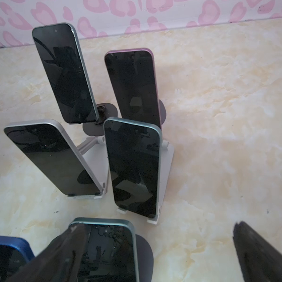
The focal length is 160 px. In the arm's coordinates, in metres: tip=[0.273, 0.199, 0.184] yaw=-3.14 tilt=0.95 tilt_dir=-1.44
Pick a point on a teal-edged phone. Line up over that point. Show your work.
Teal-edged phone: at (133, 168)
Where the gripper would land: (175, 229)
Gap right in the picture ≈ -0.044 m
Gap up in the picture ≈ 0.066 m
Picture right, in the arm's axes = (cos(yaw), sin(yaw)) = (cos(-3.14), sin(-3.14)) = (-1.000, -0.002)
Picture up, in the arm's axes = (-sin(yaw), cos(yaw)) = (0.002, -1.000)
Move = gap right × picture right + gap up × picture up = -0.044 × (-1.000, -0.002) + 0.066 × (0.002, -1.000) = (0.044, -0.066) m
Target = tip + move = (0.273, 0.199) + (0.044, -0.066) = (0.317, 0.133) m
Distance to move = √(0.044² + (-0.066)²) = 0.079 m
Already lined up (within 0.02 m)? 0.079 ≥ 0.02, so no
